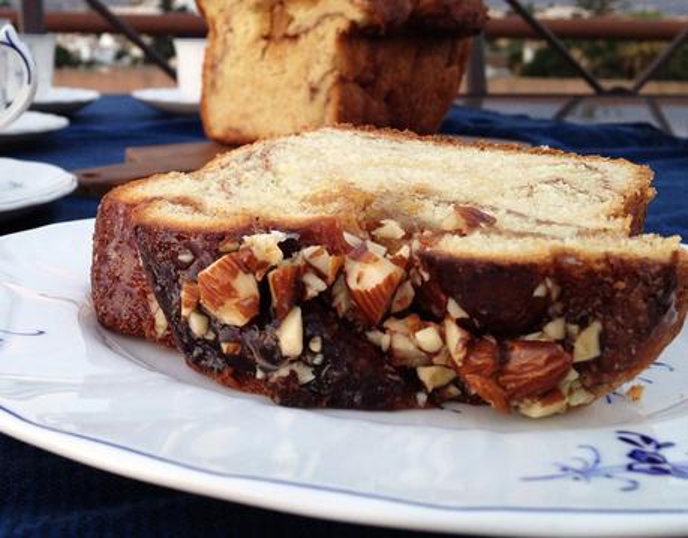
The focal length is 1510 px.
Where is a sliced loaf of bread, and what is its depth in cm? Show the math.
Pixel: (394, 271)
Endpoints: (98, 258), (682, 285)
Size in pixels = sqrt((682 - 98)^2 + (285 - 258)^2) = 585 px
Physical size ≈ 12.2 cm
Depth = focal length * physical size / size in pixels = 1510 * 12.2 / 585 = 31.5 cm
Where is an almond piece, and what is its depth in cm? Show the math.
Pixel: (370, 280)
Endpoints: (363, 245), (378, 322)
Size in pixels = sqrt((378 - 363)^2 + (322 - 245)^2) = 78 px
Physical size ≈ 1.6 cm
Depth = focal length * physical size / size in pixels = 1510 * 1.6 / 78 = 31.0 cm
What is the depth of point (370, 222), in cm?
33.3
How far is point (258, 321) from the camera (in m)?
0.313
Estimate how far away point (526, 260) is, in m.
0.300
